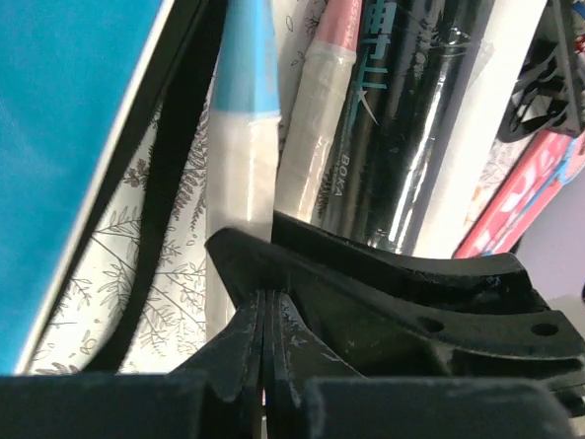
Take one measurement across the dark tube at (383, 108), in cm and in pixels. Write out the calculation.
Actual size ≈ 6.3 cm
Edges: (347, 97), (450, 129)
Size in the image = √((450 - 347)² + (129 - 97)²) = 108 px
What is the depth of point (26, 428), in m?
0.030
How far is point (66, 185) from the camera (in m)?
0.172
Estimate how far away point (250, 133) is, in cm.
14.2
